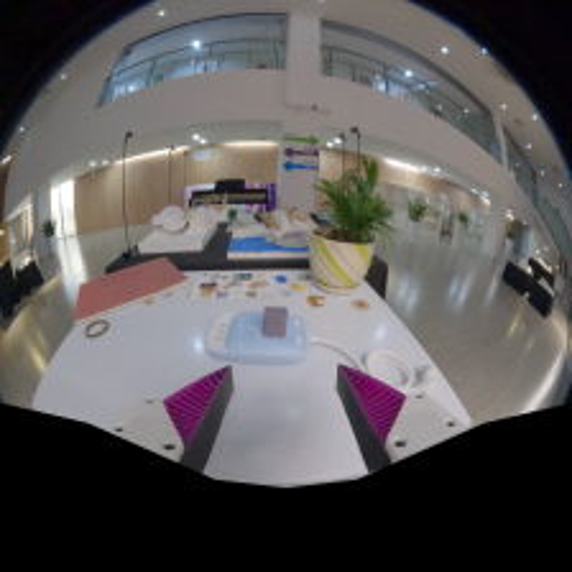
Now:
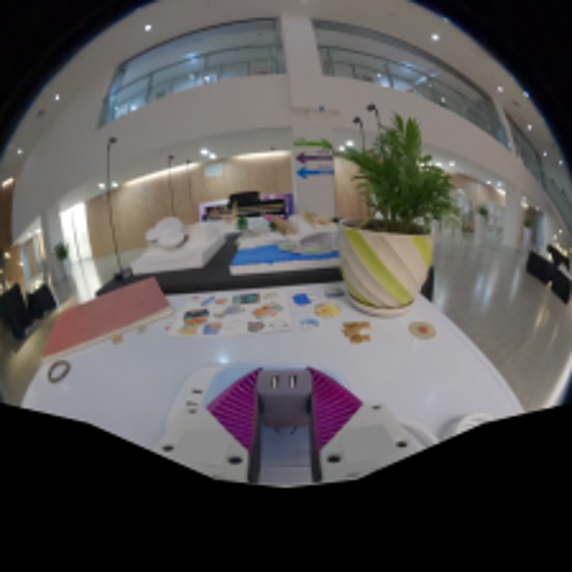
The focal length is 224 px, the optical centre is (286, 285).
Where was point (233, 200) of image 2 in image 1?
[221, 187]
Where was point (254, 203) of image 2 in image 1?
[239, 190]
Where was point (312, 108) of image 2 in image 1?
[305, 106]
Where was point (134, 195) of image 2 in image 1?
[121, 174]
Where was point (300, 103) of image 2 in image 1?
[294, 100]
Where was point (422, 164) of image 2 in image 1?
[372, 196]
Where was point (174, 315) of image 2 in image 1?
[192, 285]
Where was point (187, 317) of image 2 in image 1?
[202, 287]
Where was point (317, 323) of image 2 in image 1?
[291, 294]
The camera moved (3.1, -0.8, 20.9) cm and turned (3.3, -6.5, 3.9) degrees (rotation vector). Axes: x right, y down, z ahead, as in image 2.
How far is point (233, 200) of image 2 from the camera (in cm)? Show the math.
Same point in image 1: (221, 187)
Lens distortion: too large to triangulate
Depth ≈ 367.7 cm
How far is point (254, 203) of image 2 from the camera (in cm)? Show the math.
Same point in image 1: (239, 190)
Lens distortion: too large to triangulate
Depth ≈ 366.9 cm
